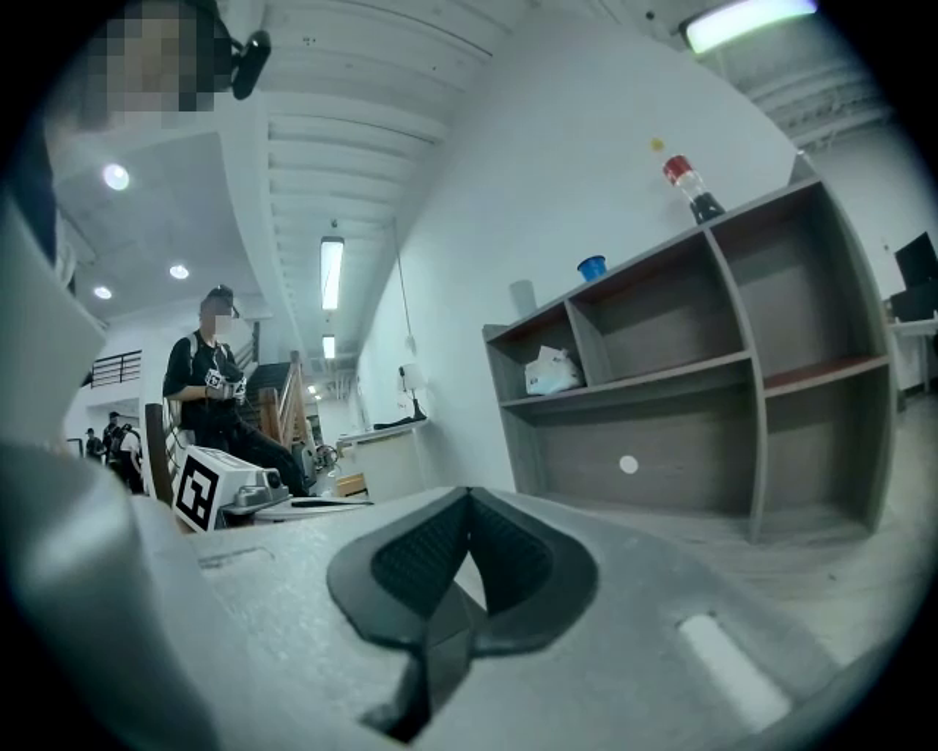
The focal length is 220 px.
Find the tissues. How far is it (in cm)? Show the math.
Position in the image: (551, 370)
Edge pixels: (524, 377), (572, 362)
Size in the image = √((572 − 524)² + (377 − 362)²) = 50 px
Actual size ≈ 13.8 cm
Distance = focal length × actual size ÷ size in the image = 220 × 13.8 ÷ 50 = 60.7 cm
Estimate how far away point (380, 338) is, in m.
2.441
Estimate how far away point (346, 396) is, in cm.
405.8
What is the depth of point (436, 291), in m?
1.256
